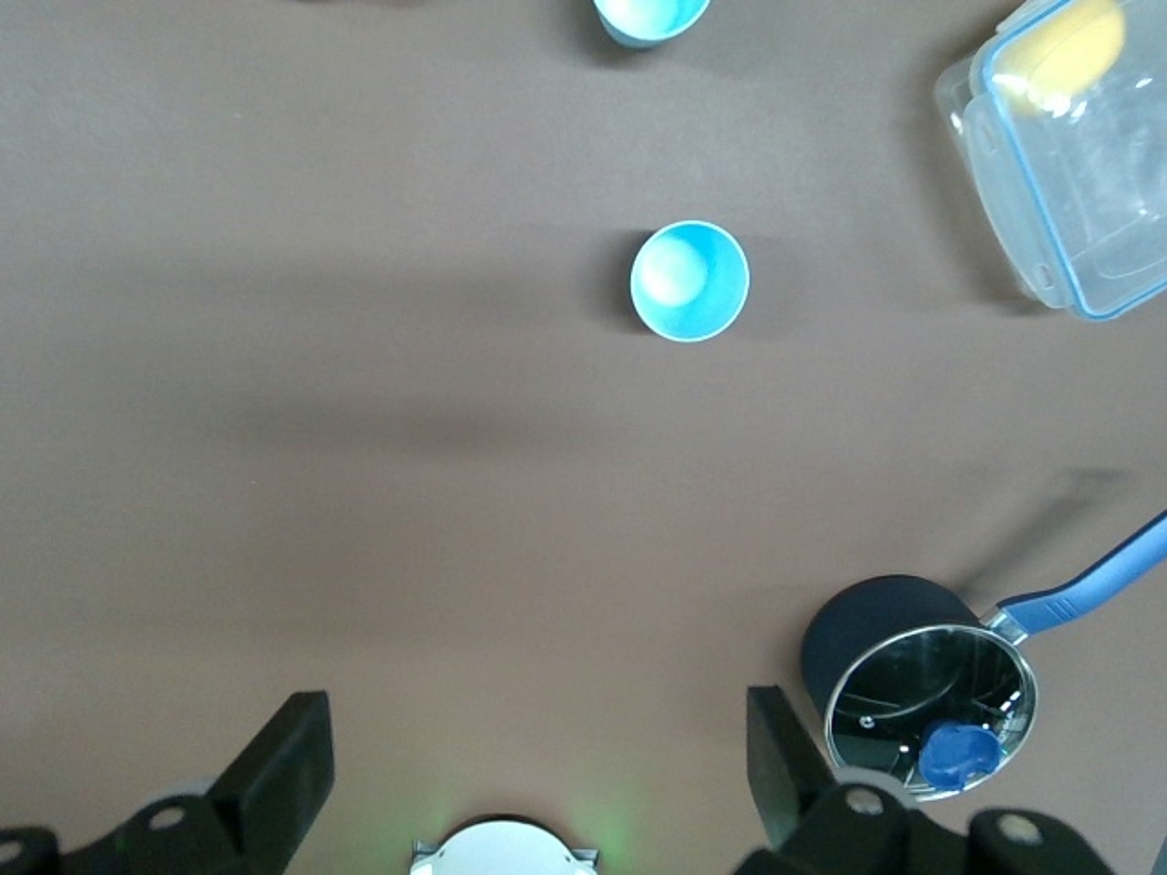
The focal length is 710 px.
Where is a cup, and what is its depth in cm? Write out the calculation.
Location: (690, 272)
Endpoints: (690, 221), (690, 341)
Apparent size = 341 − 221 = 120 px
Real size ≈ 8.2 cm
Distance = focal length × real size / apparent size = 710 × 8.2 / 120 = 48.5 cm
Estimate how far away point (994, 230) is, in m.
0.519
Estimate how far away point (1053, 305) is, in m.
0.500
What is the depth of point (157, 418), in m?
0.555
